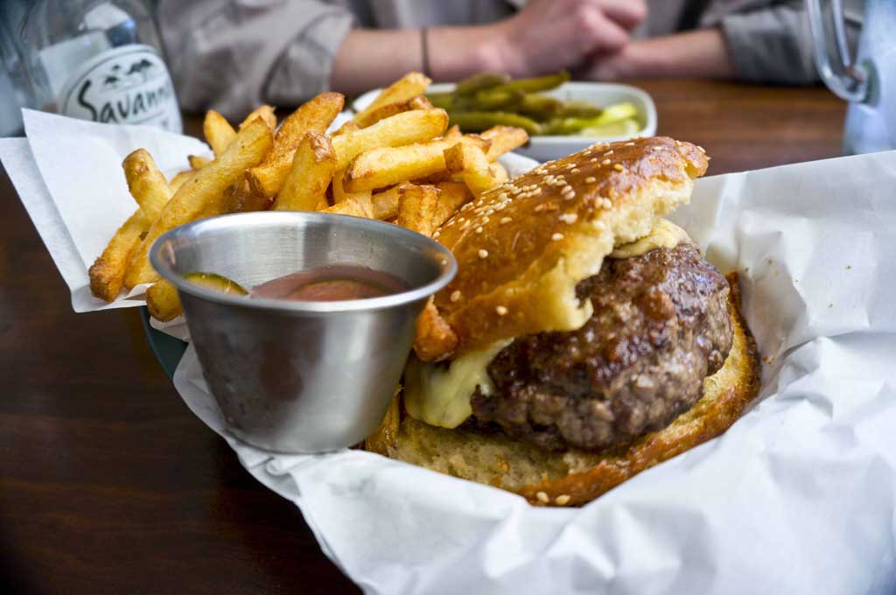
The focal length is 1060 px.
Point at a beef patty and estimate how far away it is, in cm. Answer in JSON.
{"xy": [617, 357], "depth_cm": 26.4}
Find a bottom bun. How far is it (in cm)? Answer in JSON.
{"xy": [581, 464], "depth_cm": 27.1}
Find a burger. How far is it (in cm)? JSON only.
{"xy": [573, 332], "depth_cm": 26.9}
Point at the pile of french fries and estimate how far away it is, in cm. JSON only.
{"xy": [308, 177], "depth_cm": 30.1}
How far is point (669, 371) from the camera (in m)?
0.270
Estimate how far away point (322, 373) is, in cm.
24.6
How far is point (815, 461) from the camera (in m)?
0.249
